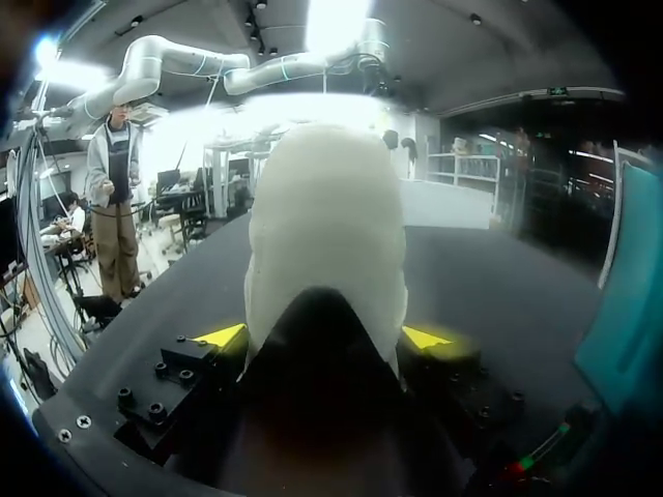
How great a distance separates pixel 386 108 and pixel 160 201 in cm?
480.1

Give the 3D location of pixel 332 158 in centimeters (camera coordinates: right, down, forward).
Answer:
(0.2, -3.0, 6.6)

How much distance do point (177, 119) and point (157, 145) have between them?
0.771 metres

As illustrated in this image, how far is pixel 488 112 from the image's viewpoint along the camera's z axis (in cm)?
274.5

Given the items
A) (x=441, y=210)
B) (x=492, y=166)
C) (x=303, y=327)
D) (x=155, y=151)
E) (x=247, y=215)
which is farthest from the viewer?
(x=155, y=151)

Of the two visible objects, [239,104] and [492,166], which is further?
[239,104]

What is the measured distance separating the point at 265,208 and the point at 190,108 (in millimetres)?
5551

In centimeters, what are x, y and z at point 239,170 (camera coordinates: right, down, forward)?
(-157.5, -150.1, 365.8)

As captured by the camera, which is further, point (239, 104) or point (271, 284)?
point (239, 104)

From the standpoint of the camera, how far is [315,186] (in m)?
0.066

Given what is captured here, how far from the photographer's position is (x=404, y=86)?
3.840 meters

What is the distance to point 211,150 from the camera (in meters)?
1.700

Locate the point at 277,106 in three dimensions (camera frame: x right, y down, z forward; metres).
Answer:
(-1.006, -3.073, 3.823)

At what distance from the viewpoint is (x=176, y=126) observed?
11.602 ft

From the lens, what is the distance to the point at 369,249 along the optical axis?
69mm

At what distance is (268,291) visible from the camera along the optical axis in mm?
72

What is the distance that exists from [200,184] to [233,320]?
226.5cm

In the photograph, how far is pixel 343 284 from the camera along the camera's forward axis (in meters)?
0.070

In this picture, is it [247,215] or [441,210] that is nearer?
[441,210]

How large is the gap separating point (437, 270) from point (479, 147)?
444.4cm

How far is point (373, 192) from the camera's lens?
68mm

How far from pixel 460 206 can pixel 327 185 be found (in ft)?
1.627

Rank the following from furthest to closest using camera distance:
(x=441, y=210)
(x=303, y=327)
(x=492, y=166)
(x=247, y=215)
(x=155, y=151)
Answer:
(x=155, y=151) > (x=492, y=166) > (x=247, y=215) > (x=441, y=210) > (x=303, y=327)
